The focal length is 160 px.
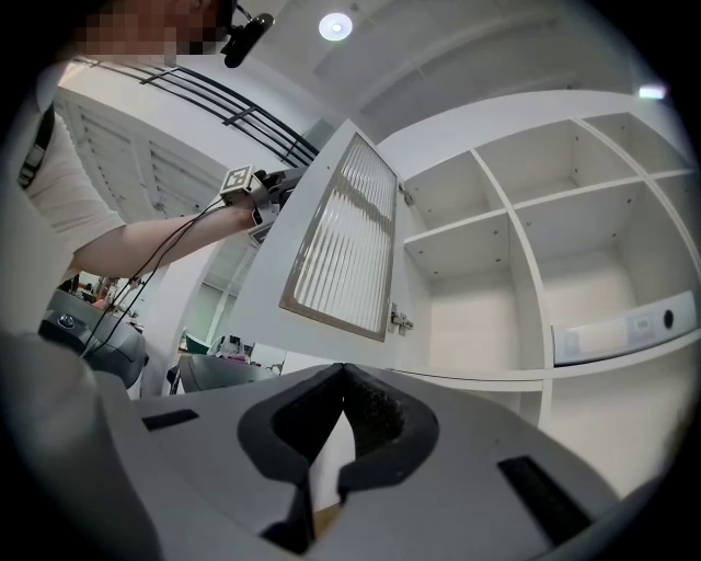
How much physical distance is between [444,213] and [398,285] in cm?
49.0

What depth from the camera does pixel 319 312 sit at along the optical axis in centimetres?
22.2

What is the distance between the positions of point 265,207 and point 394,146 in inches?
69.83

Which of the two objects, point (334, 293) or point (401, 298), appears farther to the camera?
point (401, 298)

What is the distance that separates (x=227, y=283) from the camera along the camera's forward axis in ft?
13.510

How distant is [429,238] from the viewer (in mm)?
389

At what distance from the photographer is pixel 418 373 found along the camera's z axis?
0.260 meters

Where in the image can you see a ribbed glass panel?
(340,237)

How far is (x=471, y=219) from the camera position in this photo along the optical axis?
312 mm

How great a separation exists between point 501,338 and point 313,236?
0.522 metres

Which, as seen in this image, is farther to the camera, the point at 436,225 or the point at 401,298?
the point at 436,225

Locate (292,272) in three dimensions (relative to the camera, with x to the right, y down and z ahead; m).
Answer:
(-0.074, -0.010, 0.207)

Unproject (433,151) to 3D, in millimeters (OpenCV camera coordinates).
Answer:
(567, -881, 896)

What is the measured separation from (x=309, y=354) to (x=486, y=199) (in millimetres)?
768

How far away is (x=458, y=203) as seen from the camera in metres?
0.566

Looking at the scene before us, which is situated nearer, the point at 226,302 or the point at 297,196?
the point at 297,196

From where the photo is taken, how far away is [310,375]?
0.285ft

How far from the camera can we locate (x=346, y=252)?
0.280 m
